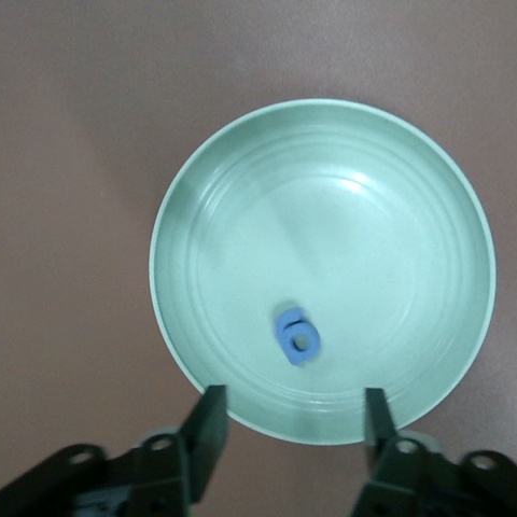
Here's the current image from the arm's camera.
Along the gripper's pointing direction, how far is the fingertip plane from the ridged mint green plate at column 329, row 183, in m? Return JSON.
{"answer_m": 0.097}

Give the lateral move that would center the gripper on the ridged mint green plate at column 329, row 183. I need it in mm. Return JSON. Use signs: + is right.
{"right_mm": 15}

